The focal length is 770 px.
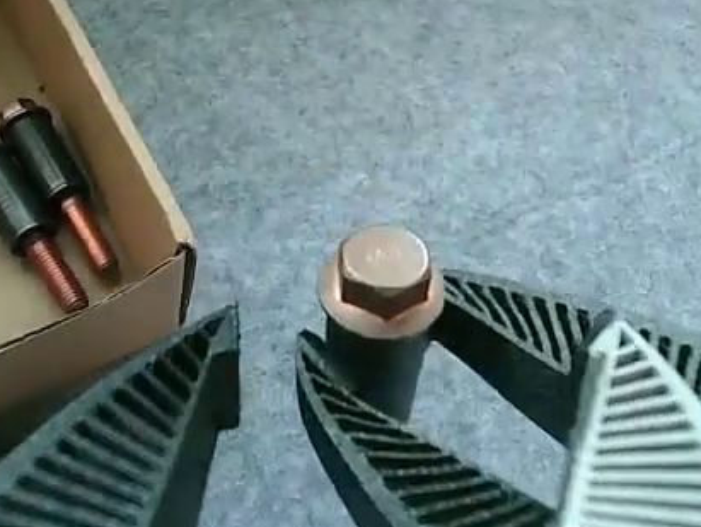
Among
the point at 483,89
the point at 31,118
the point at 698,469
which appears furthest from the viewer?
the point at 483,89

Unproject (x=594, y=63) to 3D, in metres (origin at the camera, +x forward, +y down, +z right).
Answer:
(0.356, -0.090, 0.109)

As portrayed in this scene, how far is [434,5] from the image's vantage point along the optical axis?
341 mm

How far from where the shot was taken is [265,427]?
0.816ft

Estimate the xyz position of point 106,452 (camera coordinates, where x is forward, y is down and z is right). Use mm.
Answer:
(91, 22, -29)

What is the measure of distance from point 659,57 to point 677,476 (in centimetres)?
32.5

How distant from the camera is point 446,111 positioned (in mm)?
321

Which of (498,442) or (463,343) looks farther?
(498,442)

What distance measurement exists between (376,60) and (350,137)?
0.135ft

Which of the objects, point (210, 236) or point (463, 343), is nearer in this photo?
point (463, 343)

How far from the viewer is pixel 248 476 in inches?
9.52

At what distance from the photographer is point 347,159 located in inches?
11.65

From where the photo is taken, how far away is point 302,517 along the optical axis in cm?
24.3

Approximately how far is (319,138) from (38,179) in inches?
4.24

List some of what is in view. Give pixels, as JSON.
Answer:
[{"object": "copper hex-head bolt", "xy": [382, 275]}]

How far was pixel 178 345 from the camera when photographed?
0.369 ft

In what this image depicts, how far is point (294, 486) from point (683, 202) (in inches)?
8.05

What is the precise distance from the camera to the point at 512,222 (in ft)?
1.016
